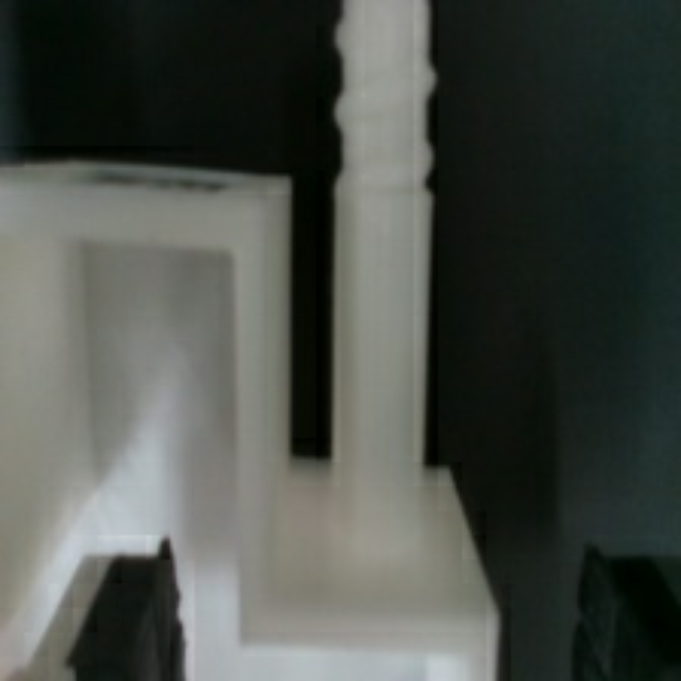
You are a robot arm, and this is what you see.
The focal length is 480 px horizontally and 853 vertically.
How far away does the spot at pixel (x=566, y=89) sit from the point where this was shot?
approx. 8.6 centimeters
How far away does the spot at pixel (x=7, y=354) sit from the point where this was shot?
approx. 6.5 centimeters
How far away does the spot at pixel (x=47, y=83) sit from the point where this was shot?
approx. 8.5 centimeters
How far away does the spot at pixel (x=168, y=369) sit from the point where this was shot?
approx. 8.9 centimeters
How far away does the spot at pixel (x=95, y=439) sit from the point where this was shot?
approx. 9.0 centimeters
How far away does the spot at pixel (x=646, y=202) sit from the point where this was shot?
approx. 8.9 centimeters
